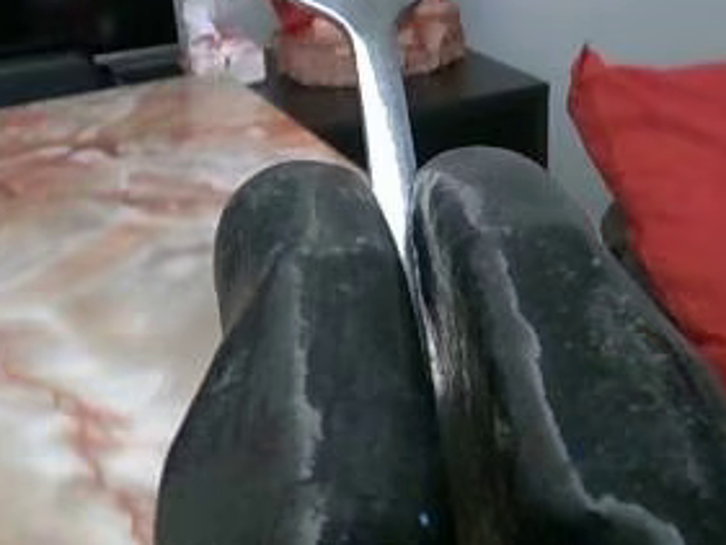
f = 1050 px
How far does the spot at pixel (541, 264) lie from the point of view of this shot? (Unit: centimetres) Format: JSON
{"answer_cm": 7.5}
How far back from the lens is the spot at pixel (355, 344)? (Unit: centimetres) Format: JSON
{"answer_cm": 6.8}
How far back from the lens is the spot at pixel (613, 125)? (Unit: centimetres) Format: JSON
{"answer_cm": 93.9}
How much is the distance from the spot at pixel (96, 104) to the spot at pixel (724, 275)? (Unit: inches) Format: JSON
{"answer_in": 20.5}
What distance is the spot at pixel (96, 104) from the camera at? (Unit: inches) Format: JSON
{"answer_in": 32.7}
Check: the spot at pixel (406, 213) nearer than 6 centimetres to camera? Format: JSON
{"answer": false}
